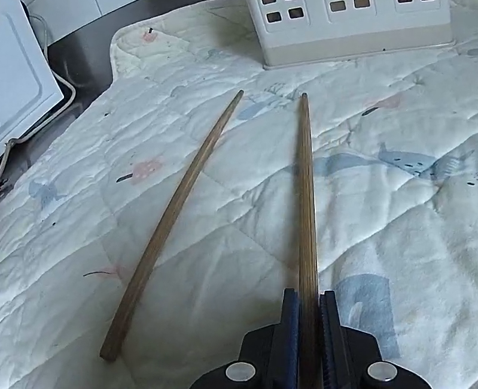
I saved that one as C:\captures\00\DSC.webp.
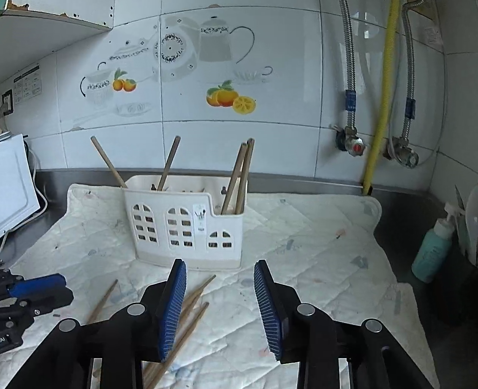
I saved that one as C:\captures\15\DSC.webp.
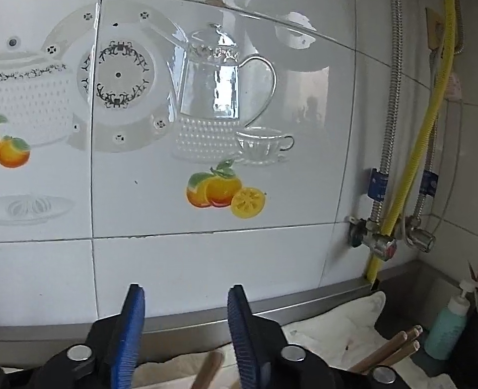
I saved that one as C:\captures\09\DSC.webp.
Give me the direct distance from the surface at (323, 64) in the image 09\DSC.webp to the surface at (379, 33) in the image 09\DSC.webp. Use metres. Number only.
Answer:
0.144
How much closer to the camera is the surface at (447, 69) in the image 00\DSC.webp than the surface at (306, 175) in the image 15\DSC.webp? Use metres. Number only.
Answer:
0.243
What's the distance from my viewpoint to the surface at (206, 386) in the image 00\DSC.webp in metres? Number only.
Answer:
0.074
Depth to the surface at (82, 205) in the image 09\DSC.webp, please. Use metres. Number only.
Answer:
0.276
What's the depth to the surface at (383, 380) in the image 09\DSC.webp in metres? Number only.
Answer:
0.067
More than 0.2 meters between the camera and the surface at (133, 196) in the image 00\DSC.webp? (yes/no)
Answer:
Yes
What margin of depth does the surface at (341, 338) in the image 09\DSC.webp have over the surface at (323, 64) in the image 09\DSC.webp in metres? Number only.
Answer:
0.116
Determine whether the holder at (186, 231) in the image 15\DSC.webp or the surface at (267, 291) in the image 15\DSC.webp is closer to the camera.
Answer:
surface at (267, 291) in the image 15\DSC.webp
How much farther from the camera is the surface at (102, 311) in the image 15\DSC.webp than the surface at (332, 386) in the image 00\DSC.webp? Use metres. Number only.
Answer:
0.193
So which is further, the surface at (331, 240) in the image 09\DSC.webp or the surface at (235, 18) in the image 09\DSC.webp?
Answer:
surface at (331, 240) in the image 09\DSC.webp
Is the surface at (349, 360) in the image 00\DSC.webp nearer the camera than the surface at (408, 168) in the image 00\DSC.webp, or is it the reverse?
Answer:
surface at (349, 360) in the image 00\DSC.webp
